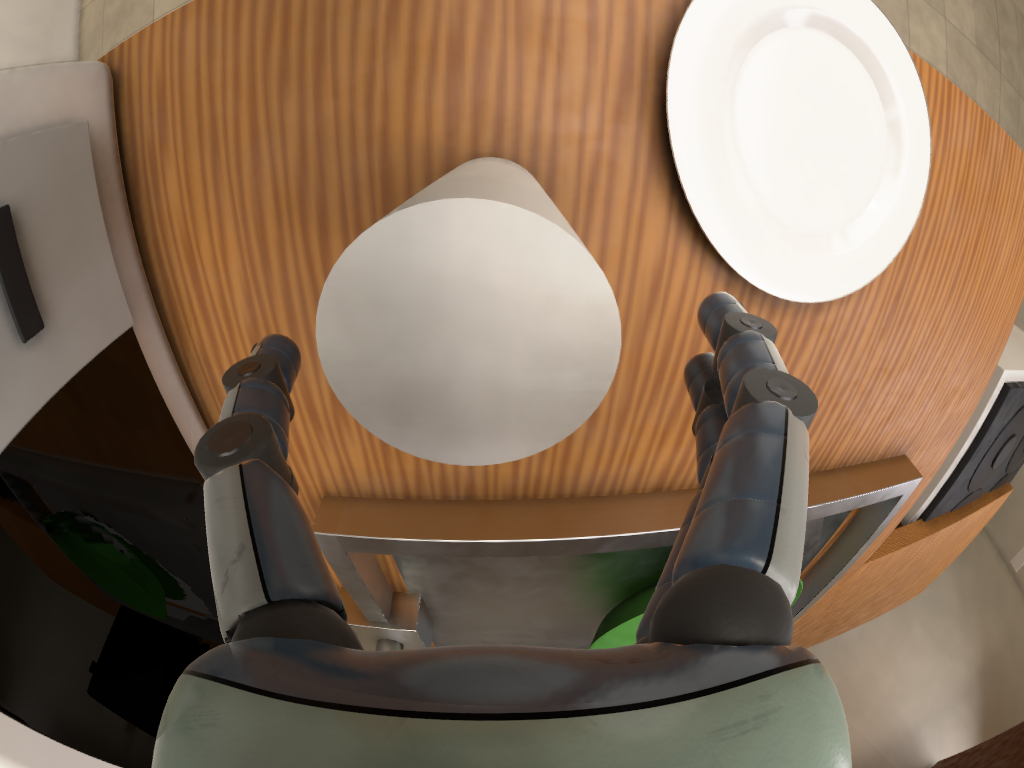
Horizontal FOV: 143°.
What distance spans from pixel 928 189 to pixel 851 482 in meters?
0.343

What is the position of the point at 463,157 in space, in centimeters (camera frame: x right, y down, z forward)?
(-2.9, -13.6, 21.9)

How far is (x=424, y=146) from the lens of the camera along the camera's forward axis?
0.214m

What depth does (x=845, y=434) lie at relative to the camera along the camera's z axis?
0.362m

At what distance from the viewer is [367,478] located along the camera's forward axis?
14.61 inches

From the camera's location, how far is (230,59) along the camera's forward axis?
0.163 metres

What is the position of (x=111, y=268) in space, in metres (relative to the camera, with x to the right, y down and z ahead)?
(-0.283, -0.082, 0.182)

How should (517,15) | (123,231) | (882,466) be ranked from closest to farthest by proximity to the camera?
(517,15) → (123,231) → (882,466)

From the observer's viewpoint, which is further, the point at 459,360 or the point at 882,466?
the point at 882,466

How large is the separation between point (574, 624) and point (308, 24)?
773mm

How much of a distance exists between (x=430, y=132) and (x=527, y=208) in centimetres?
18.5

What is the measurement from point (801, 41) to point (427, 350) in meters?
0.314

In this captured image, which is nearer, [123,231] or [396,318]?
[396,318]

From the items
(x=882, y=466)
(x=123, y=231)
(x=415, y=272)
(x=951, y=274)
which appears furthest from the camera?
(x=882, y=466)

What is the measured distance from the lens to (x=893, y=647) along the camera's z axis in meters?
0.961

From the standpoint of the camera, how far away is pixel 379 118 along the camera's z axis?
202 mm

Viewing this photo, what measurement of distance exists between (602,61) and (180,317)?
371mm

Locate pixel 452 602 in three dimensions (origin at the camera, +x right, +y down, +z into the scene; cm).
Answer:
(-8.4, 31.0, 52.2)

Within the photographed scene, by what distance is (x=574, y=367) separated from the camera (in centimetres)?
9.3

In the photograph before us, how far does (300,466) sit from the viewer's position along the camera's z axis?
0.363m

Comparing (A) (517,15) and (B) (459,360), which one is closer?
(B) (459,360)

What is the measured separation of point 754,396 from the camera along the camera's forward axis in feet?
0.227

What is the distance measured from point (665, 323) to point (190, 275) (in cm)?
37.2
